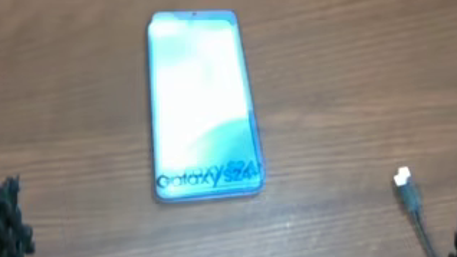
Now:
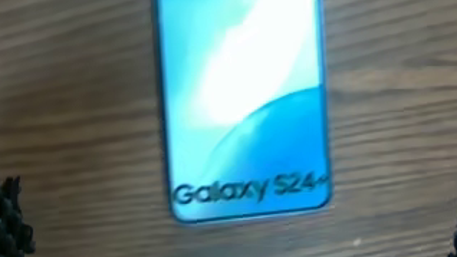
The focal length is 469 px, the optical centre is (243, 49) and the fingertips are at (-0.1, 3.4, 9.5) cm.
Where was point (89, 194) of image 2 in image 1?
[101, 187]
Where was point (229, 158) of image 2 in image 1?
[193, 159]
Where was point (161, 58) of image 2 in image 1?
[151, 103]
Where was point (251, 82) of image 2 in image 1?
[205, 114]
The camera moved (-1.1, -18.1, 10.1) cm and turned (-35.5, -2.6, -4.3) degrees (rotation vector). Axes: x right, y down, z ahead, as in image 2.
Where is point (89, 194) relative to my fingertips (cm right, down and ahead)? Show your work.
Same point in image 1: (101, 187)
Lens distortion: small
With the camera's turn undone = (101, 187) rotated by (35.5, 2.6, 4.3) degrees = (123, -124)
Disparity in y = -124 - 194 = -318 px
Pixels from centre = -124 - 49 = -173 px
Depth = (focal length · move down - pixels from centre · move ahead) / disparity = (469 · (-18.1) - (-173) · 10.1) / (-318) = (-8488.9 - (-1747.3)) / (-318) = -6741.6 / (-318) = 21.2 cm
Right of the camera = (x - centre x) · depth / focal length = (89 - 243) · 21.2 / 469 = -7.0 cm
Down from the camera = (y - centre y) · depth / focal length = (194 - 49) · 21.2 / 469 = 6.6 cm
From the fingertips = (right, down, depth) - fingertips = (-7.0, 6.6, 21.2) - (-0.1, 3.4, 9.5) = (-6.9, 3.2, 11.7) cm
Would closing now pinch that exact spot? no
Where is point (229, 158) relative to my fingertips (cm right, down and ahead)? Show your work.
Same point in image 1: (193, 159)
Lens distortion: small
With the camera's turn undone = (193, 159) rotated by (35.5, 2.6, 4.3) degrees = (216, -147)
Disparity in y = -147 - 158 = -305 px
Pixels from centre = -147 - 49 = -196 px
Depth = (focal length · move down - pixels from centre · move ahead) / disparity = (469 · (-18.1) - (-196) · 10.1) / (-305) = (-8488.9 - (-1979.6)) / (-305) = -6509.3 / (-305) = 21.3 cm
Right of the camera = (x - centre x) · depth / focal length = (229 - 243) · 21.3 / 469 = -0.6 cm
Down from the camera = (y - centre y) · depth / focal length = (158 - 49) · 21.3 / 469 = 5.0 cm
From the fingertips = (right, down, depth) - fingertips = (-0.6, 5.0, 21.3) - (-0.1, 3.4, 9.5) = (-0.5, 1.6, 11.8) cm
Would closing now pinch that exact spot? no
